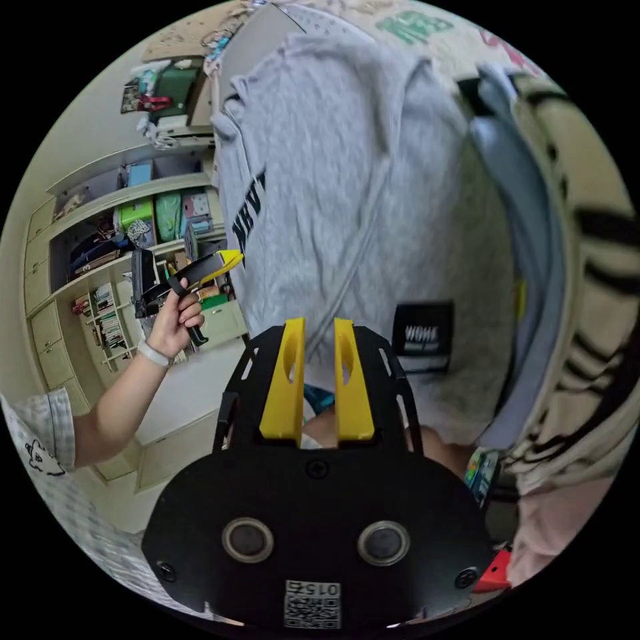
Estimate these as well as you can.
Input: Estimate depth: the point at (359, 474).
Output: 43 mm, roughly.
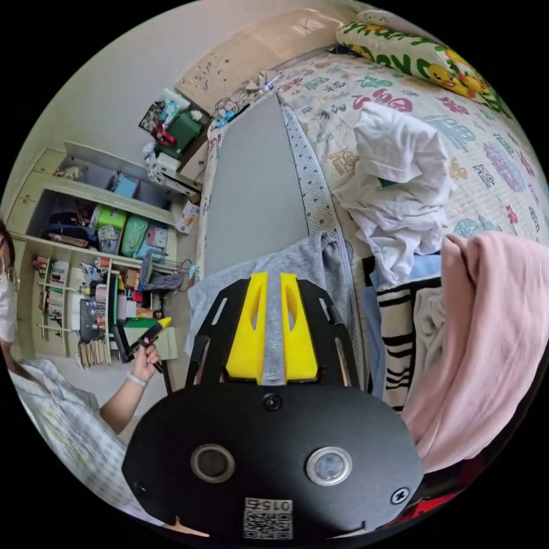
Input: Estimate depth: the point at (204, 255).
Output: 628 mm, roughly.
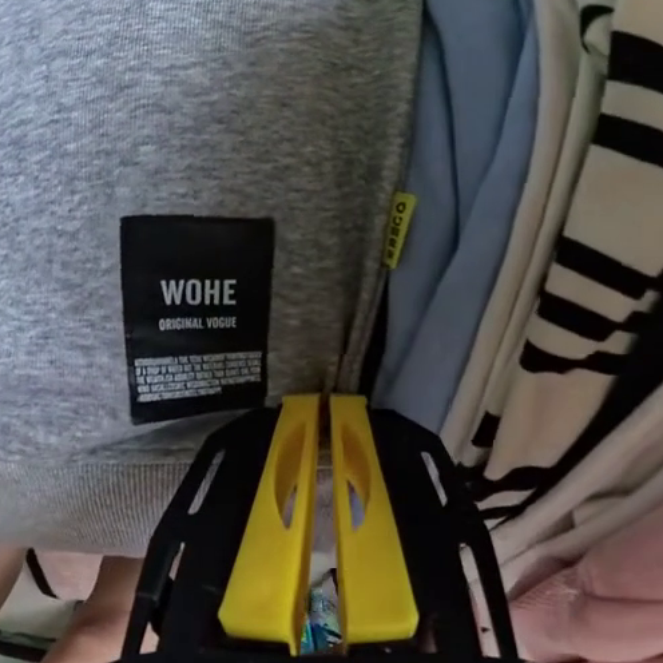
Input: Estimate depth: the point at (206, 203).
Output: 146 mm, roughly.
